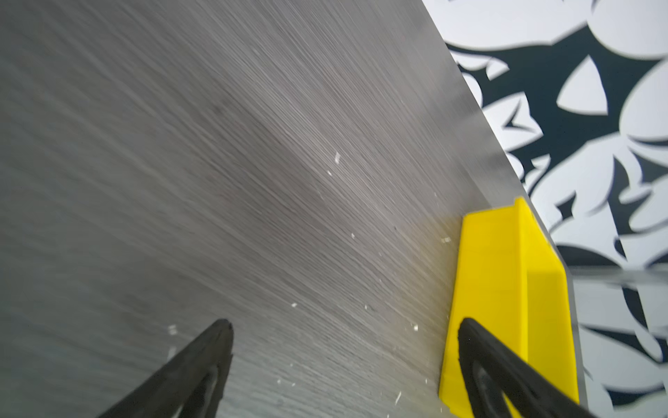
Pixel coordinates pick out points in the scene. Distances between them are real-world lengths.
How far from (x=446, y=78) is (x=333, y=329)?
43.8 cm

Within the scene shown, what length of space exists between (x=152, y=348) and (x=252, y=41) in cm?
19.8

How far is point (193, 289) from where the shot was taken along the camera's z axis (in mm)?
128

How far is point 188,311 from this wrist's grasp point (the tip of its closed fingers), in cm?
8.5

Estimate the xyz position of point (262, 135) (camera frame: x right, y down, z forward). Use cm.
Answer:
(-5.5, -4.7, 17.3)

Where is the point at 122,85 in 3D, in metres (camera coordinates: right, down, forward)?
(-0.117, -0.060, 0.127)

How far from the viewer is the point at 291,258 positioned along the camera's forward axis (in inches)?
6.59

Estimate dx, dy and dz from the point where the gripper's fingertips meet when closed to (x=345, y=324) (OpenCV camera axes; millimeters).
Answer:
(8, 39, 91)

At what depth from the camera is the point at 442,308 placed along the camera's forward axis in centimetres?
27.1

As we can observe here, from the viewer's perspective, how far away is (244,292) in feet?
0.47

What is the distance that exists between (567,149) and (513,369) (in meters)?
0.66

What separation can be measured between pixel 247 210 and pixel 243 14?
147mm

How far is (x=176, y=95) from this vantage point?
0.14 meters

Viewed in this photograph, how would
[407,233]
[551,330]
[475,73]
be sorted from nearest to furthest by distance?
[407,233] < [551,330] < [475,73]

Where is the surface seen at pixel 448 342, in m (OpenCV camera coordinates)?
(0.124, 0.144, 0.259)

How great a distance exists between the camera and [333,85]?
0.757 feet

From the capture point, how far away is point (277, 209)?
0.17 m

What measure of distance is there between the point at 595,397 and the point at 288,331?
913 mm

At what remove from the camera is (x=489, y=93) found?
49.8 cm

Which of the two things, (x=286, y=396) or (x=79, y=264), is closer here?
(x=79, y=264)

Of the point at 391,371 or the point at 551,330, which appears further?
the point at 551,330

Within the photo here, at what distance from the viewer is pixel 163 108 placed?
0.14 metres

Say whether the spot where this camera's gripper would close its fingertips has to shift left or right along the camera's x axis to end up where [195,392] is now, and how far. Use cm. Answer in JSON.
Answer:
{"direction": "left", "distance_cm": 4.8}

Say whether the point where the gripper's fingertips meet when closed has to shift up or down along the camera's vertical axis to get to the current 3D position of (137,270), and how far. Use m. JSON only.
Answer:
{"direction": "up", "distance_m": 0.020}

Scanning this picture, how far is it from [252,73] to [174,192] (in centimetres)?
10.2

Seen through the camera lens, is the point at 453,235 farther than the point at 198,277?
Yes

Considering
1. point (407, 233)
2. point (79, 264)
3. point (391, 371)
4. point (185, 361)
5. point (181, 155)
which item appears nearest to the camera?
point (185, 361)
